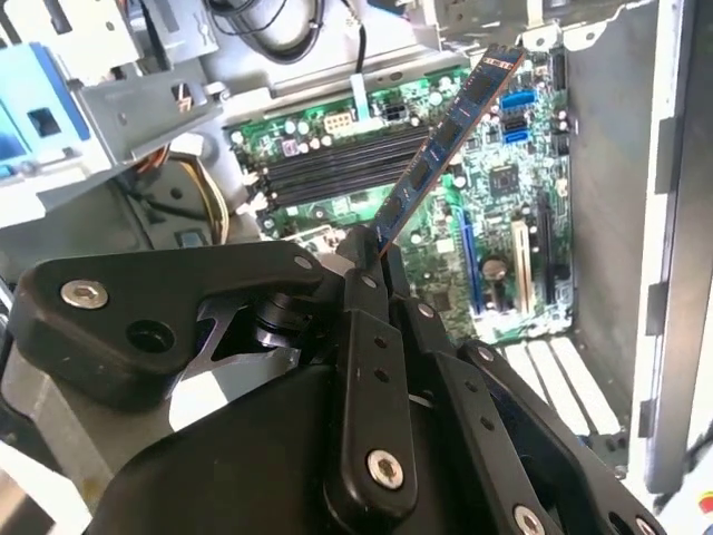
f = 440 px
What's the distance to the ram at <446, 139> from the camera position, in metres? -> 0.142 metres.
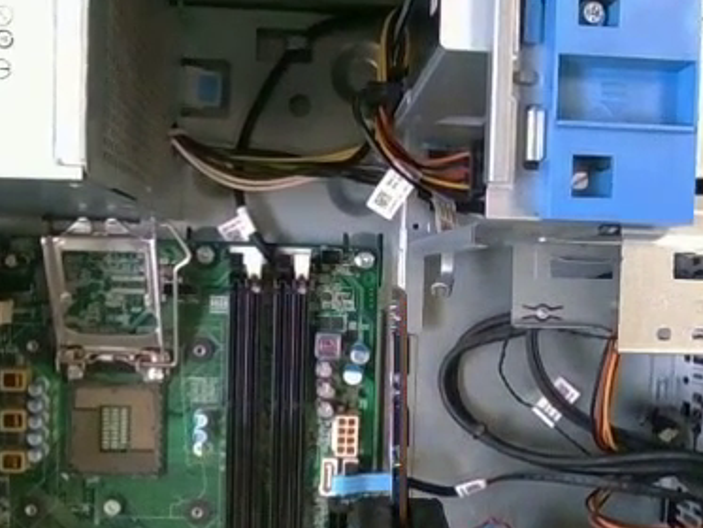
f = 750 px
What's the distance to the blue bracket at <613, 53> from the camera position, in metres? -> 0.193 metres.
